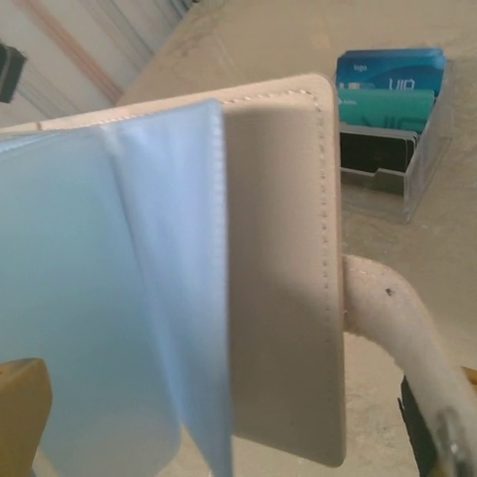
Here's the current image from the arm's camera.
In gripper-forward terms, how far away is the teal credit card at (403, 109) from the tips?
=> Roughly 10.2 inches.
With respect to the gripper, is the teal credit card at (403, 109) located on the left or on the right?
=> Right.
